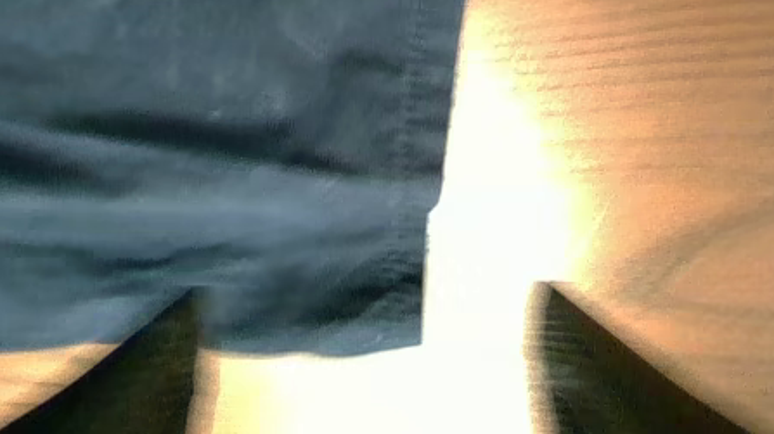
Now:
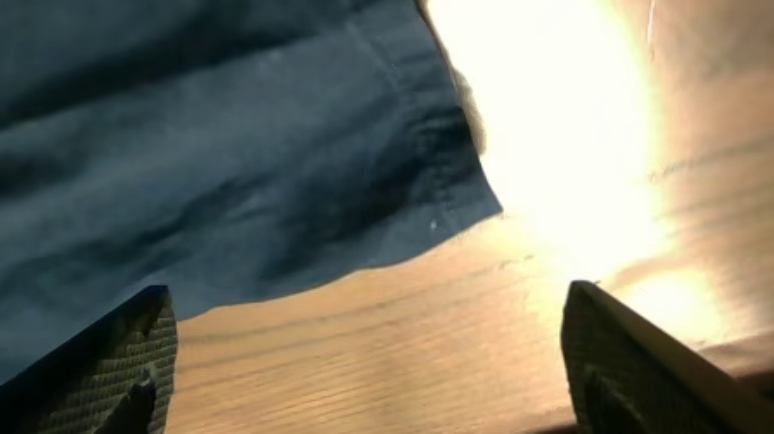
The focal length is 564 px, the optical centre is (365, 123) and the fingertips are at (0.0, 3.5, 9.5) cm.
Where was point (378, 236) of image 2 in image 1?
[332, 331]
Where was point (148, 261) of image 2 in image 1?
[121, 283]
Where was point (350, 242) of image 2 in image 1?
[309, 328]
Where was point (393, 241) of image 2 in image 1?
[342, 339]
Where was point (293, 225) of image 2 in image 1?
[259, 299]
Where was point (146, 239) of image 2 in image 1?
[126, 264]
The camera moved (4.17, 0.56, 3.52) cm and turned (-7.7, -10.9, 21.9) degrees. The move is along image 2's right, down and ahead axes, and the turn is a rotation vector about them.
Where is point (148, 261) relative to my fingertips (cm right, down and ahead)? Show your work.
Match in image 1: (121, 283)
Lens distortion: small
Corrected for the turn = (121, 283) rotated by (7.7, 10.9, -21.9) degrees = (299, 252)
Shift in x = 299 − 148 = 151 px
Pixels from centre = 299 − 365 = -66 px
Depth = (focal length × move right − pixels from centre × move ahead) / shift = (564 × 4.17 − (-66) × 3.52) / 151 = (2351.88 − (-232.32)) / 151 = 2584.2 / 151 = 17.1 cm
Right of the camera = (x − centre x) × depth / focal length = (148 − 365) × 17.1 / 564 = -6.6 cm
Down from the camera = (y − centre y) × depth / focal length = (261 − 123) × 17.1 / 564 = 4.2 cm
Offset = (right, down, depth) − fingertips = (-6.6, 4.2, 17.1) − (0.0, 3.5, 9.5) = (-6.6, 0.7, 7.6) cm
Between the fingers? no
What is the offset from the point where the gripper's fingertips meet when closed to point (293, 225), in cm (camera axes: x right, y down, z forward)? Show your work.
Match in image 1: (259, 299)
Lens distortion: small
Corrected for the turn = (259, 299) rotated by (7.7, 10.9, -21.9) degrees = (423, 225)
Shift in x = 423 − 293 = 130 px
Pixels from centre = 423 − 365 = 58 px
Depth = (focal length × move right − pixels from centre × move ahead) / shift = (564 × 4.17 − 58 × 3.52) / 130 = (2351.88 − 204.16) / 130 = 2147.72 / 130 = 16.5 cm
Right of the camera = (x − centre x) × depth / focal length = (293 − 365) × 16.5 / 564 = -2.1 cm
Down from the camera = (y − centre y) × depth / focal length = (225 − 123) × 16.5 / 564 = 3.0 cm
Offset = (right, down, depth) − fingertips = (-2.1, 3.0, 16.5) − (0.0, 3.5, 9.5) = (-2.1, -0.5, 7.0) cm
Between the fingers? no
